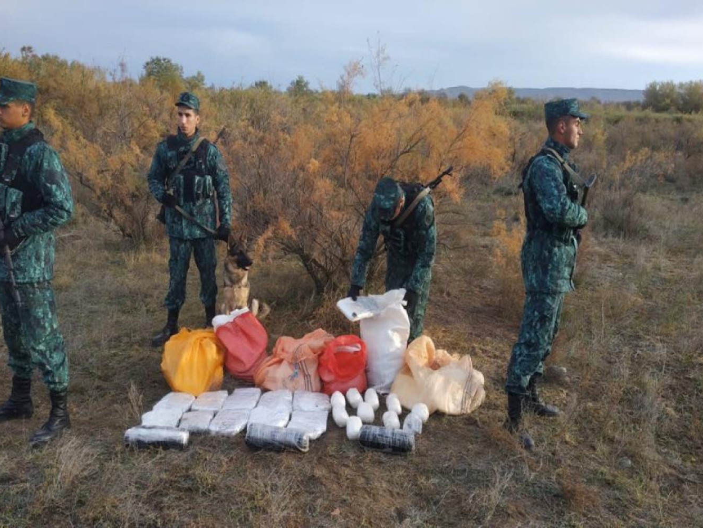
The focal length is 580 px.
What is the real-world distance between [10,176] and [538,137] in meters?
12.8

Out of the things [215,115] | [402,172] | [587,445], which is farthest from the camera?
[215,115]

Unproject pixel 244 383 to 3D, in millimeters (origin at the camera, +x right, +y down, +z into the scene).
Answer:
(-786, 881, 4244)

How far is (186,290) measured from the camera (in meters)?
6.26

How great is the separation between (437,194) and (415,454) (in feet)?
9.87

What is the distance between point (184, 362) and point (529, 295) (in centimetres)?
231

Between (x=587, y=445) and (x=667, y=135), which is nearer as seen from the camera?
(x=587, y=445)

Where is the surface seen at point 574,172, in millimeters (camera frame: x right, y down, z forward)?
(1270, -522, 3291)

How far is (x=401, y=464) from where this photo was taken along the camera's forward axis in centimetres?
322

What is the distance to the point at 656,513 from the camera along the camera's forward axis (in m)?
2.87

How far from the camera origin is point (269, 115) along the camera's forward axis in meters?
8.60

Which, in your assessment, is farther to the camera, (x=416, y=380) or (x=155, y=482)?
(x=416, y=380)

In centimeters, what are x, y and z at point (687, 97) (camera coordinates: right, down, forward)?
(1479, -729, 2536)

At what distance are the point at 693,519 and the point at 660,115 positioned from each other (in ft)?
74.3

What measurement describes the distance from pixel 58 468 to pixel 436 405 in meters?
2.20

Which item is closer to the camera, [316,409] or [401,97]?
[316,409]

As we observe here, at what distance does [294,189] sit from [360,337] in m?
1.86

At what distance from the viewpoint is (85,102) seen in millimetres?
12622

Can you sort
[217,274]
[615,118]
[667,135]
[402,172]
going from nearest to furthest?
[402,172], [217,274], [667,135], [615,118]

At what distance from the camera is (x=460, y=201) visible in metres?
5.82

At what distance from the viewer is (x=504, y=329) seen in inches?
212

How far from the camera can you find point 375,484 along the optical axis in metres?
3.02

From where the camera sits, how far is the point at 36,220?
301cm
